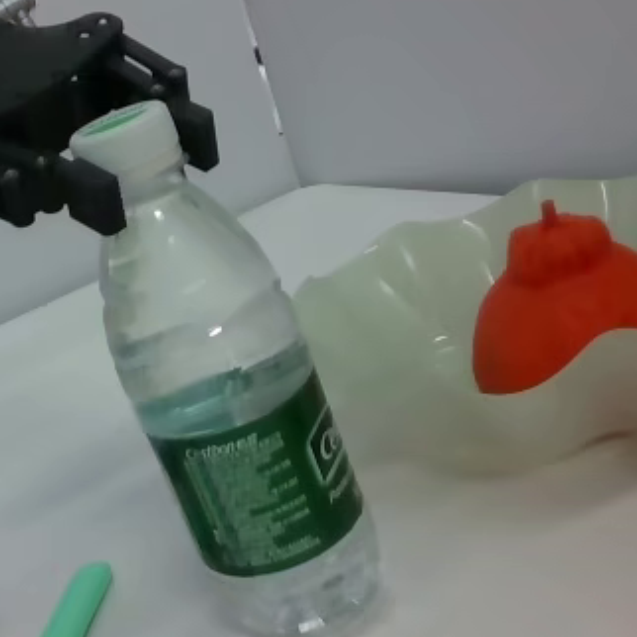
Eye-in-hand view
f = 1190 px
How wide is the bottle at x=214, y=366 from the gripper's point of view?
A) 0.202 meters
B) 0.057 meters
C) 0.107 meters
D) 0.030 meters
B)
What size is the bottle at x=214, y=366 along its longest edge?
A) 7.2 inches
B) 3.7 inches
A)
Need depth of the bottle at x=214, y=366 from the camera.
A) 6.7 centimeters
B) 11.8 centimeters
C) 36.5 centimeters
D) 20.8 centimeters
C)
